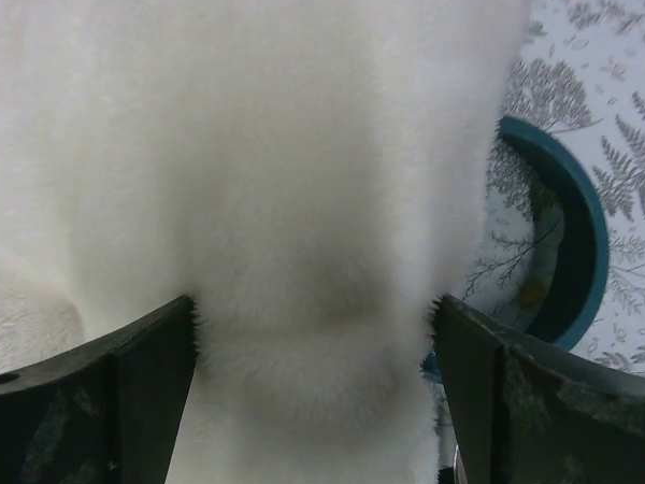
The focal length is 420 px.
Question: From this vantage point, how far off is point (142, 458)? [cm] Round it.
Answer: 10 centimeters

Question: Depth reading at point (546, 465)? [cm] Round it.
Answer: 7 centimeters

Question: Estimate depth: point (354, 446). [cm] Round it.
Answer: 14 centimeters

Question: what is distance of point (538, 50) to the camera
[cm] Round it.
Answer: 28 centimeters

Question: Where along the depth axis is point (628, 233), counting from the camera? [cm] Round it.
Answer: 29 centimeters

